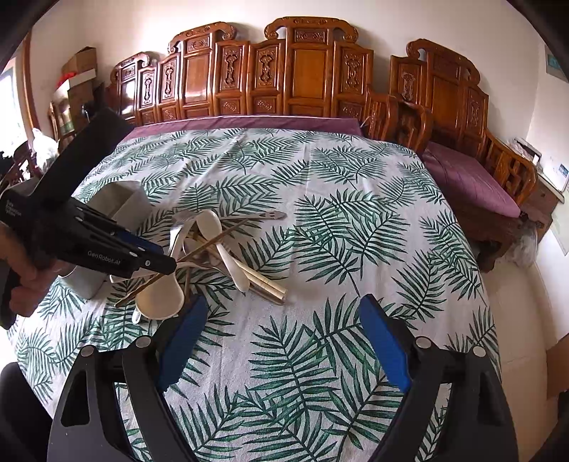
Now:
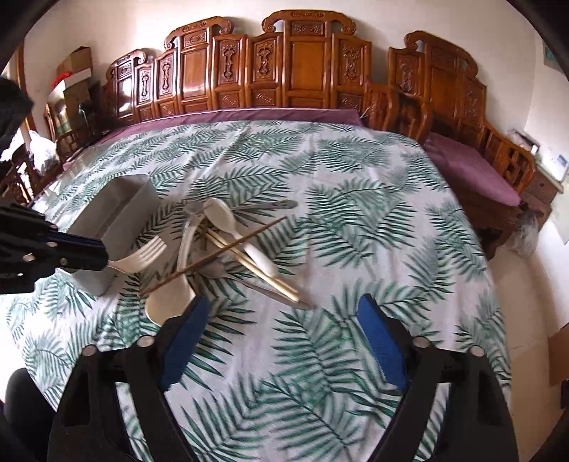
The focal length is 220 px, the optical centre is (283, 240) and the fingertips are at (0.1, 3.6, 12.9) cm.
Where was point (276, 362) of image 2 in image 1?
[251, 376]
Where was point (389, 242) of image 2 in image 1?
[378, 256]
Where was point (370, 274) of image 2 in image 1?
[355, 290]
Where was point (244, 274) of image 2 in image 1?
[226, 285]
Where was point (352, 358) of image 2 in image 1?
[330, 376]
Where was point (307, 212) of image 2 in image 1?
[295, 224]
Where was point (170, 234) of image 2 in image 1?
[158, 242]
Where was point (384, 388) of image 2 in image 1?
[362, 408]
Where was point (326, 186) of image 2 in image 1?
[317, 197]
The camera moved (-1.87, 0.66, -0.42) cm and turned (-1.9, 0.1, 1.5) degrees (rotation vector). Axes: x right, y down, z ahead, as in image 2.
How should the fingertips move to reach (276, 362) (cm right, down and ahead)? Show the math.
In image 1: (251, 376)
Lens distortion: too large to triangulate
Estimated depth ≈ 17.7 cm
Right of the camera ≈ -0.6 cm
Down from the camera ≈ 11.1 cm
From the fingertips = (right, down, depth) − fingertips = (-0.6, 11.1, 17.7) − (0.1, 3.6, 12.9) = (-0.7, 7.5, 4.8) cm
If I closed now, would that point be between the fingertips? no
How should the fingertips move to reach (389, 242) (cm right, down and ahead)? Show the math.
In image 1: (378, 256)
Lens distortion: too large to triangulate
Estimated depth ≈ 26.8 cm
Right of the camera ≈ 14.2 cm
Down from the camera ≈ 0.3 cm
From the fingertips = (right, down, depth) − fingertips = (14.2, 0.3, 26.8) − (0.1, 3.6, 12.9) = (14.1, -3.3, 13.9) cm
If I closed now, would that point be between the fingertips? no
